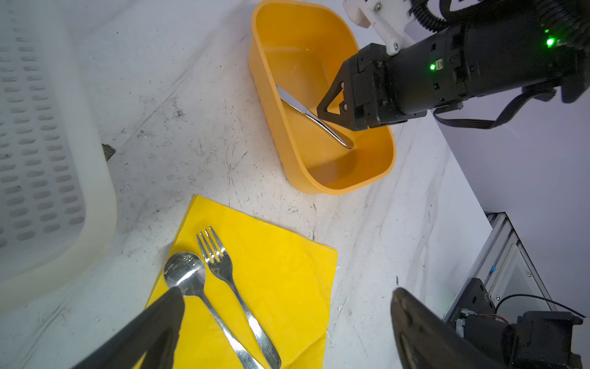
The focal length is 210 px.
Distance of the shiny steel spoon at (x=185, y=274) from the gripper fingertips? (in inches) Round it. -> Something like 6 inches.
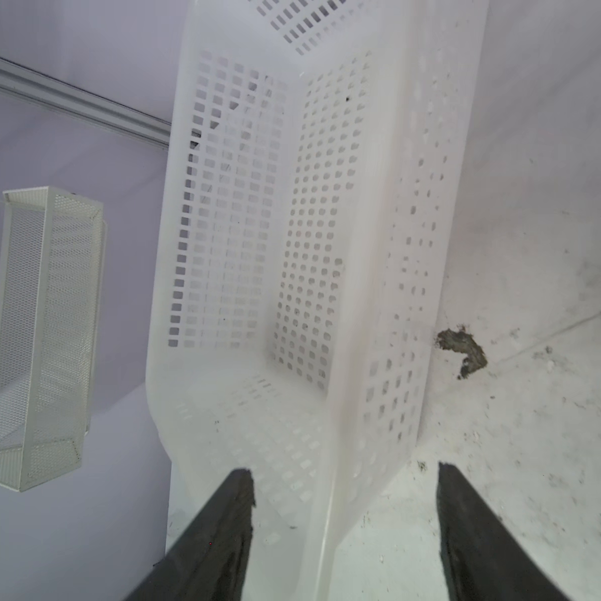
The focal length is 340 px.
Distance of the white perforated basket at (x=307, y=234) from the gripper fingertips? (in inches) Round it. -> Something like 9 inches.
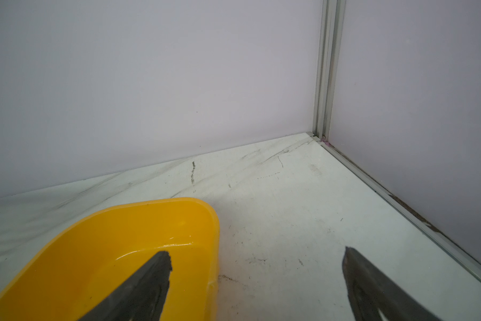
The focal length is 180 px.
Distance of the tub at (x=111, y=250) from the gripper fingertips? (in inches) Round it. -> Something like 8 inches.
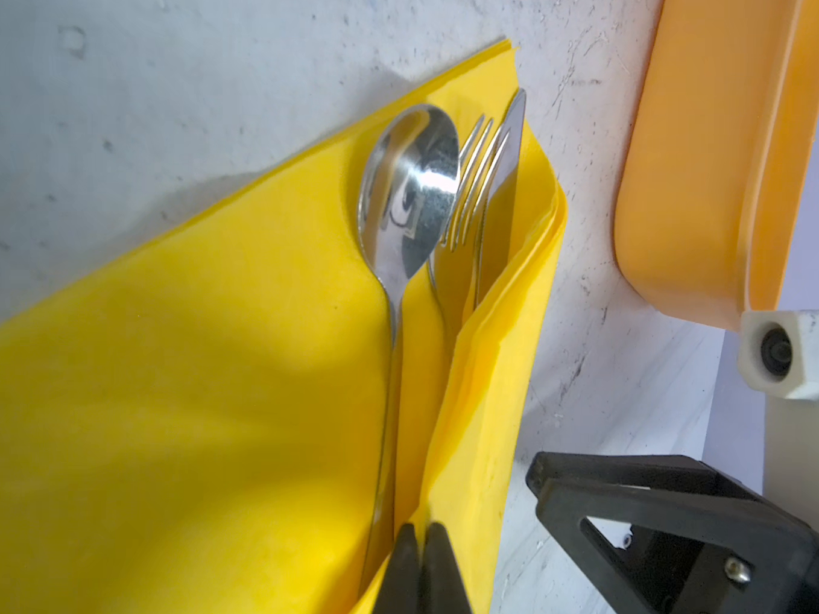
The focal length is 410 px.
Distance of the knife blade at (x=505, y=199) from the gripper fingertips? (in inches) Round it. -> Something like 5 inches.
